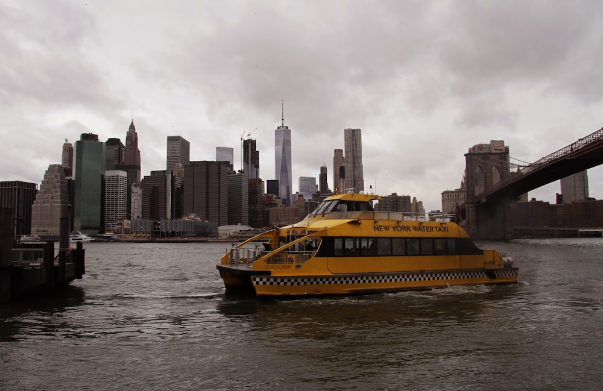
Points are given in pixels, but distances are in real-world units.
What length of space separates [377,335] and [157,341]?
5609mm

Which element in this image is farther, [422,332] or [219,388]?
[422,332]

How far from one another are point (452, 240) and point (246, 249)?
9059mm

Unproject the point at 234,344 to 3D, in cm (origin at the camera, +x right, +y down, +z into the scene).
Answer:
(-165, 365, 1109)

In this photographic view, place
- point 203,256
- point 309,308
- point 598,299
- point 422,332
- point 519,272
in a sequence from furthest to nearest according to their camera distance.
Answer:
point 203,256
point 519,272
point 598,299
point 309,308
point 422,332

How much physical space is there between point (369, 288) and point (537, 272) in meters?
18.4

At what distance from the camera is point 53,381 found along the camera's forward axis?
28.1ft

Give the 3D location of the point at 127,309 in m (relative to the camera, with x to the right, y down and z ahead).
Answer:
(-5.98, 3.94, 15.57)

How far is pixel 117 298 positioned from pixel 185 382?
36.6ft

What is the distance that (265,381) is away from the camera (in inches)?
337

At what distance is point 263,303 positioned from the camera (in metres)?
16.0

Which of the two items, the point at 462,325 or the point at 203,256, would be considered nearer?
the point at 462,325

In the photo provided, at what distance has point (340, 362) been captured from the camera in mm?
9602

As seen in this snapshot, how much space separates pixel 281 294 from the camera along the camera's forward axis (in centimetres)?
1606

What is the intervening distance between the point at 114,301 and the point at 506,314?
558 inches

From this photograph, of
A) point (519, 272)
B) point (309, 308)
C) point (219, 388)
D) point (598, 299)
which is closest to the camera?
point (219, 388)

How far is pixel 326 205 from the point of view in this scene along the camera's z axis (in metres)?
20.0

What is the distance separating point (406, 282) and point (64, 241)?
16.1 meters

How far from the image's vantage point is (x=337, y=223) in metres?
17.5

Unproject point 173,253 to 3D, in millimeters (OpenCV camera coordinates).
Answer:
(-20469, 9291, 72688)

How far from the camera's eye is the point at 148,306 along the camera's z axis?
16266 mm

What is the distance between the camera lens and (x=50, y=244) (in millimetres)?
18750
